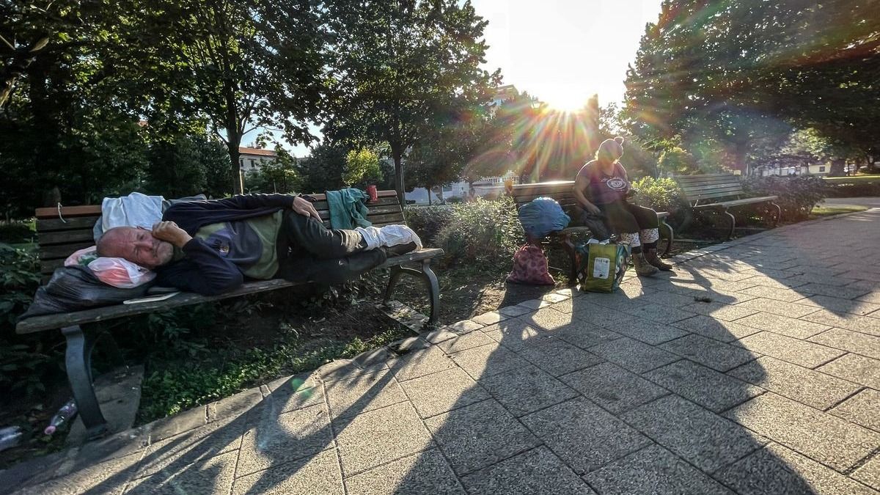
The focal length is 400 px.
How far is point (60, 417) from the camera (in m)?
2.37
